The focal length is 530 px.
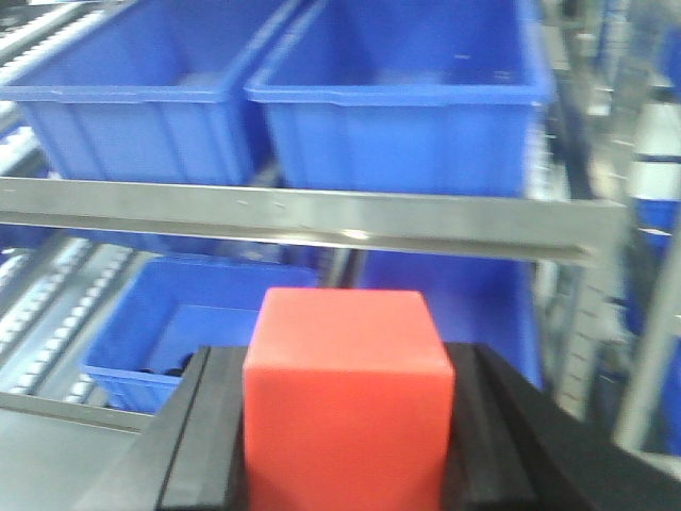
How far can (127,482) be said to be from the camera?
0.255 ft

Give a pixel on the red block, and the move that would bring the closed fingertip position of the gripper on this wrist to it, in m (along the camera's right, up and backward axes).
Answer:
(346, 399), offset (0.001, 0.006, 0.041)

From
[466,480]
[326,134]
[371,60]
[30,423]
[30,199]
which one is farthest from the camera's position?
[30,423]

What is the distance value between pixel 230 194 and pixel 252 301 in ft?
2.300

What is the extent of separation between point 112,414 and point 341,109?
1.061 meters

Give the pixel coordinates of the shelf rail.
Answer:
(426, 223)

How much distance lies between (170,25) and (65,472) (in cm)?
115.7

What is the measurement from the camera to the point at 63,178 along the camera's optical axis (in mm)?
850

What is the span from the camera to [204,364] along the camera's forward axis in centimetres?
10.0

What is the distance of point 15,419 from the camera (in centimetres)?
152.1

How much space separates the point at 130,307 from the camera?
132.4 cm

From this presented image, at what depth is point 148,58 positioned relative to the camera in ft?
3.335

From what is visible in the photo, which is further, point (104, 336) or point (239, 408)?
point (104, 336)

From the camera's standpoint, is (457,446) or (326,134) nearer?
(457,446)

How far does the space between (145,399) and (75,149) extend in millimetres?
626

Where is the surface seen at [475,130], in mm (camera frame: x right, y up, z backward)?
(159, 129, -637)

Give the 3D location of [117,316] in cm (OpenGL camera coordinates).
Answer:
(-54.4, -19.2, -128.6)

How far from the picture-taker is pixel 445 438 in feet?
0.248

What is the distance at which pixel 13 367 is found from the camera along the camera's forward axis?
4.989 ft
